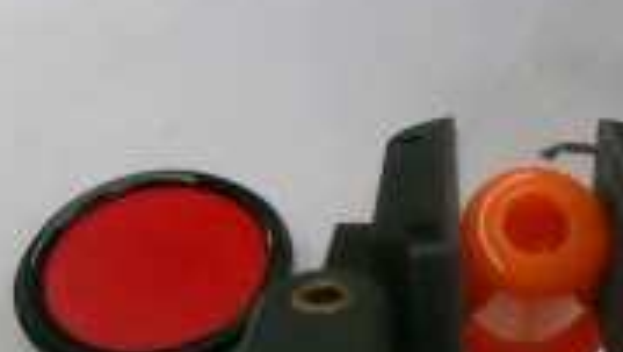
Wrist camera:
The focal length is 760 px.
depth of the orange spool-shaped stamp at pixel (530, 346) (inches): 3.7
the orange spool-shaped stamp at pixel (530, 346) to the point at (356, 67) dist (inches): 7.9
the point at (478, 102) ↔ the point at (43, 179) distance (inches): 5.6
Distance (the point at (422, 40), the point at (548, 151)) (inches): 3.0
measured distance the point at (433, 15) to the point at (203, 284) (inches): 6.4
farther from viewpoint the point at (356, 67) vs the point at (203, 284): point at (356, 67)
